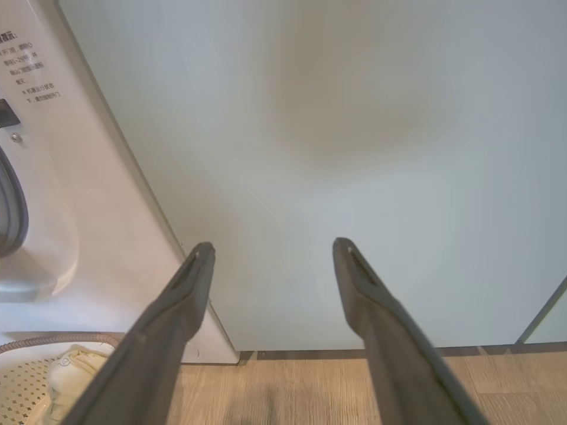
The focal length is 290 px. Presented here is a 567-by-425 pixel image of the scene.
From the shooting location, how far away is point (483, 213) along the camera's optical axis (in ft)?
0.851

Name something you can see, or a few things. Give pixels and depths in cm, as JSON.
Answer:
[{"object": "basket", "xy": [10, 389], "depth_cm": 44.5}]

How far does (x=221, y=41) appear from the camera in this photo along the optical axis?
17.6 cm

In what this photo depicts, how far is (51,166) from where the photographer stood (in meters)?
0.256

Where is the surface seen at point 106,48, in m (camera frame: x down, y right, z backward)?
(-0.106, -0.114, -0.180)

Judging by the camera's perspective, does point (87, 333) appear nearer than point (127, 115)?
No

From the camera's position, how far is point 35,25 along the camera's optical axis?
6.68 inches

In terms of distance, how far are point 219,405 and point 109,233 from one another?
0.358m

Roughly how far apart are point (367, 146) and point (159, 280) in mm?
275

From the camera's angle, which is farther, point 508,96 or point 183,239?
point 183,239

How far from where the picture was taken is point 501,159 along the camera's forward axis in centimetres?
22.5

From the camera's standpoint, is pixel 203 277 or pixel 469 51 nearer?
pixel 203 277

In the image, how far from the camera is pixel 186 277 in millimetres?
85

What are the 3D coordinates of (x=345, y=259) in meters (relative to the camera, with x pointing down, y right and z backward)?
(0.015, 0.020, -0.095)

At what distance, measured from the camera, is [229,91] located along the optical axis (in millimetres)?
196

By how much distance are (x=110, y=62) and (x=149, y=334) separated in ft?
0.634

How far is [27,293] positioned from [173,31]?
0.442m

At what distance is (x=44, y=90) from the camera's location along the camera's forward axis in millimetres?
196
